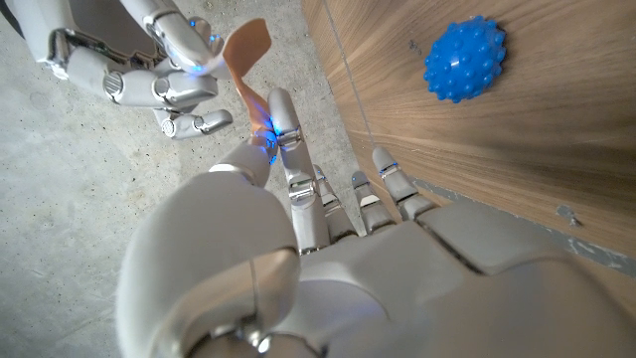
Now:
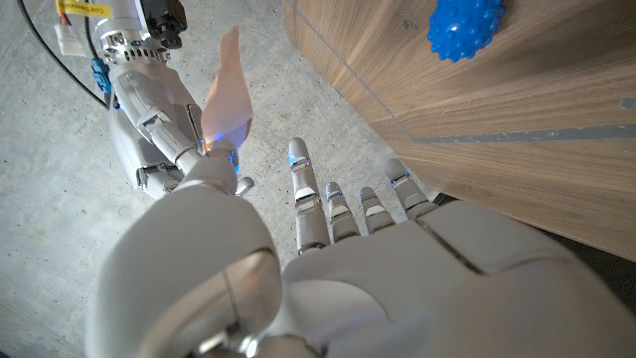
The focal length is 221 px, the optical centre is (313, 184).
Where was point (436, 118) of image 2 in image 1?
[405, 153]
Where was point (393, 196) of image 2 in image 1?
hidden
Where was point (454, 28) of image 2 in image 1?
[453, 63]
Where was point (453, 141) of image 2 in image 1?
[412, 182]
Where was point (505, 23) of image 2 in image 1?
[497, 85]
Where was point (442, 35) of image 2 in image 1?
[439, 64]
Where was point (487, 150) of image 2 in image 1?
[436, 202]
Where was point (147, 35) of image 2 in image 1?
out of view
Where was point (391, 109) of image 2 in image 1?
[370, 126]
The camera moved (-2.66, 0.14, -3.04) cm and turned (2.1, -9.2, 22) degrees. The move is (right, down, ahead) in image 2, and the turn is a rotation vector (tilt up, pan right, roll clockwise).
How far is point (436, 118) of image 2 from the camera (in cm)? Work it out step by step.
Match in image 1: (405, 153)
Lens distortion: small
Without the rotation = (405, 153) rotated by (-2.1, 9.2, -22) degrees = (429, 117)
Shift in x = 429 - 436 = -7 px, too small to triangulate
Estimated depth ≈ 43.5 cm
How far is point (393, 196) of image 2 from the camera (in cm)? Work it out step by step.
Match in image 1: hidden, so can't triangulate
Estimated depth ≈ 84.4 cm
